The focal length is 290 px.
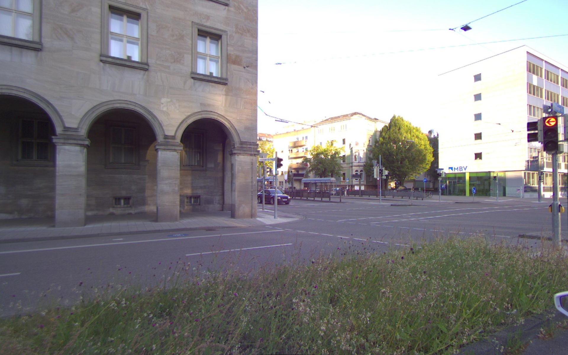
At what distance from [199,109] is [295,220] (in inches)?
276

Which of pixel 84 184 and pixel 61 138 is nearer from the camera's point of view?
pixel 61 138

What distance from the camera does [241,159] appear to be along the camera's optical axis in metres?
14.9

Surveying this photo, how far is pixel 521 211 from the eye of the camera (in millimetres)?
16628

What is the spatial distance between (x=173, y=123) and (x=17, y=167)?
725 cm

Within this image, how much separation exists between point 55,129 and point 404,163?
52.6 metres

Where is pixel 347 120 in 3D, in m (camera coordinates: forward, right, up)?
(64.81, 13.57, 12.60)

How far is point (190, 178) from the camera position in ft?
55.7

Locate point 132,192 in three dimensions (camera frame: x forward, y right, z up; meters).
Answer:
(15.49, -8.18, -0.67)

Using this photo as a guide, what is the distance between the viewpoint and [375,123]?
67.0 meters

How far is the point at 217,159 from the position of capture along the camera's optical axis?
17.8 m

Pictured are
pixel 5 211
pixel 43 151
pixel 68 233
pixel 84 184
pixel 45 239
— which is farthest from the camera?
pixel 43 151

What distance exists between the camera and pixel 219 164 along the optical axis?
58.6 feet

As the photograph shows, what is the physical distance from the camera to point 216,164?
17772 mm

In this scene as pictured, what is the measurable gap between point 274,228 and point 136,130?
31.3ft

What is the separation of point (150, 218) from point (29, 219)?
4.78 metres

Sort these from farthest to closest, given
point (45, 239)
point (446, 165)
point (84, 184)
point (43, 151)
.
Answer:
1. point (446, 165)
2. point (43, 151)
3. point (84, 184)
4. point (45, 239)

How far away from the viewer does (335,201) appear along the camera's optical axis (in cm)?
2845

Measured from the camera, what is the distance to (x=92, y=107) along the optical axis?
11.7 metres

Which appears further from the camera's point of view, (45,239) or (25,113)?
(25,113)

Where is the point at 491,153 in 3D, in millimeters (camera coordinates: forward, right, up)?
(48738, 34397, 4247)

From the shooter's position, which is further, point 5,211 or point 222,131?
point 222,131

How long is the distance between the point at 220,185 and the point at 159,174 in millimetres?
5231
